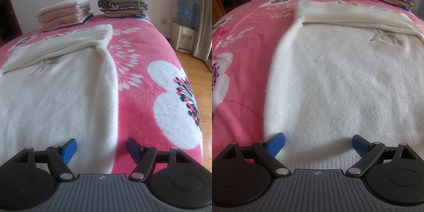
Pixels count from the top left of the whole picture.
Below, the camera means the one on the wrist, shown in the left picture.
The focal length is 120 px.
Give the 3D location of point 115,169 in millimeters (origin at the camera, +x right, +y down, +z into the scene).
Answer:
(12, 78, 134)

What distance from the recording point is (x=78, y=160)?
140mm

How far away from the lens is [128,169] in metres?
0.134

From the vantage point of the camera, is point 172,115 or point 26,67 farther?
point 26,67

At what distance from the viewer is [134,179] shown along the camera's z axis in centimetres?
5.3

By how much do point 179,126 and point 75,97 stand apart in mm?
175

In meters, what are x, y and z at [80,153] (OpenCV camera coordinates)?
(-0.032, 0.061, 0.144)

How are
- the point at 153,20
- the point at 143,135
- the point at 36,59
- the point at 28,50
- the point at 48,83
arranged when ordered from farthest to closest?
the point at 153,20 > the point at 28,50 > the point at 36,59 > the point at 48,83 > the point at 143,135

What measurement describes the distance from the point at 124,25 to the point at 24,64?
1.414ft

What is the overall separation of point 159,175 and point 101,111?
5.00 inches

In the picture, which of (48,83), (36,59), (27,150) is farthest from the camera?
(36,59)

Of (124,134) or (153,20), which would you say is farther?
(153,20)

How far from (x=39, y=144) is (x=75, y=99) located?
0.095 m

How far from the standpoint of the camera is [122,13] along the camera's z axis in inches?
21.23

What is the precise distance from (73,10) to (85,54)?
459 mm

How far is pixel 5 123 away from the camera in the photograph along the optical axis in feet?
0.641

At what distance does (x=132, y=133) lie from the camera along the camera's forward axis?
0.161 metres

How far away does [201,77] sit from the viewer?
93.5 cm

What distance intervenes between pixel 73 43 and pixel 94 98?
205 mm

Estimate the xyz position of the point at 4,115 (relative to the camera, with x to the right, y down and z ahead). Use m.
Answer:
(-0.234, 0.018, 0.208)

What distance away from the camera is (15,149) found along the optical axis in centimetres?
16.4

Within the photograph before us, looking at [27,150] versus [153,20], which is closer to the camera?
[27,150]

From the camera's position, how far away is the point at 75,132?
0.162 meters
